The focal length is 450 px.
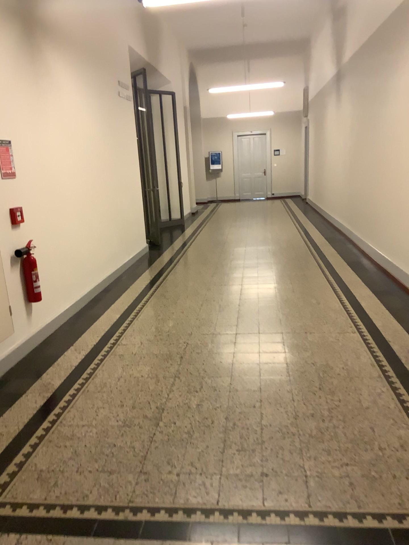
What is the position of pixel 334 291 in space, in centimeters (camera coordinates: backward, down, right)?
(-482, 27, 140)

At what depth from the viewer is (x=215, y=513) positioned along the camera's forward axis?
1.94 meters

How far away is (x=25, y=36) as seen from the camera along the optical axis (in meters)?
4.03

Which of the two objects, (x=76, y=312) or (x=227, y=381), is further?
(x=76, y=312)

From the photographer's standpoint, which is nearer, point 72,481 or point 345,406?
point 72,481

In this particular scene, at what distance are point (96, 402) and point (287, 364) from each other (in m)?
1.37

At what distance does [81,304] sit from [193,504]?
330cm

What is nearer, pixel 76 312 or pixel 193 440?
pixel 193 440

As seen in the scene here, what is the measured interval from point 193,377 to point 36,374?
3.92 ft

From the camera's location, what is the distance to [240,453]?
2320 mm

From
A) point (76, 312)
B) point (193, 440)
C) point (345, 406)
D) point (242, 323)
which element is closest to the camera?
point (193, 440)

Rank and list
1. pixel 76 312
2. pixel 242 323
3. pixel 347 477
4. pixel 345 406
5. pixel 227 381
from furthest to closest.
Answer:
1. pixel 76 312
2. pixel 242 323
3. pixel 227 381
4. pixel 345 406
5. pixel 347 477

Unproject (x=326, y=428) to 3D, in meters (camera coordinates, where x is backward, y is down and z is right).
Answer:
(-2.49, 0.89, 0.67)

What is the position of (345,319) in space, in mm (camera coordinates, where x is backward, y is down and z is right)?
(-4082, 478, 1279)

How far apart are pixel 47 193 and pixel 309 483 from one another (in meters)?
3.42

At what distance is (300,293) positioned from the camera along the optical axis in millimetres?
4824

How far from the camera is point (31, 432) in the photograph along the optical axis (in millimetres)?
2600

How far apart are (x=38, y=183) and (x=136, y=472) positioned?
2883mm

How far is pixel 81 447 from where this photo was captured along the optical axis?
2436mm

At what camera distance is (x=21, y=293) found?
382cm

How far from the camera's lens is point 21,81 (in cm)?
386

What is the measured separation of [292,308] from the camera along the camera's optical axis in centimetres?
441

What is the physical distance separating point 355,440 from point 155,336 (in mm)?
2002
